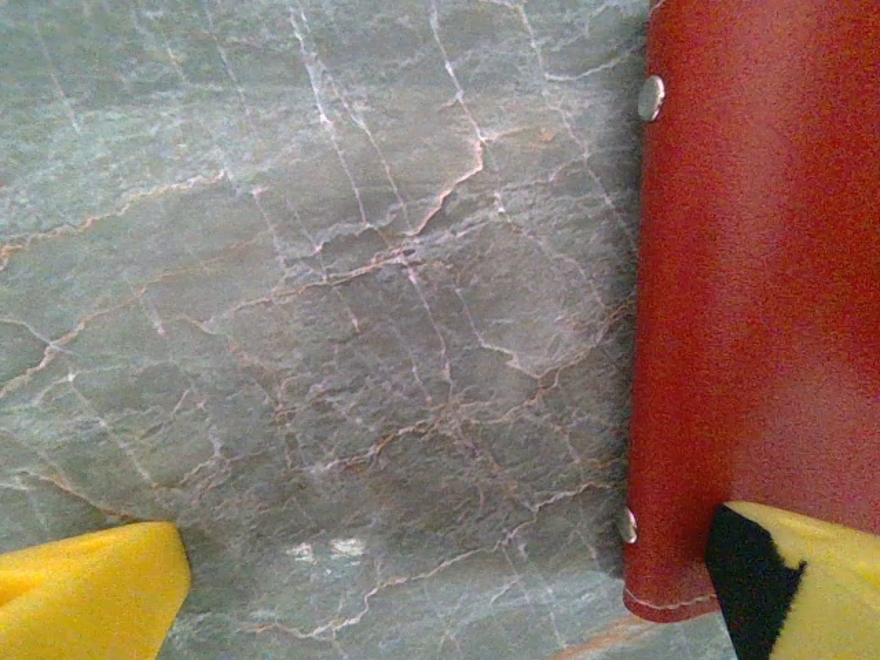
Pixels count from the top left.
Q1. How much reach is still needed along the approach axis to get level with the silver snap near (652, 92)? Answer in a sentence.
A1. The approach-axis offset between the TCP and the silver snap near (652, 92) is 2.0 centimeters.

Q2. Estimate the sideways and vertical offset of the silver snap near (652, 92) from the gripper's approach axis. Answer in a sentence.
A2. It's 3.2 centimeters right and 6.9 centimeters up in the gripper's frame.

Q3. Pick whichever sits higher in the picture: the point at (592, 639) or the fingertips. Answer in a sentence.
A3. In the picture, the fingertips appear higher than the point at (592, 639).

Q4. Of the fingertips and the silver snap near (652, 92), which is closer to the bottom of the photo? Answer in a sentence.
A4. The fingertips are closer to the bottom edge than the silver snap near (652, 92).

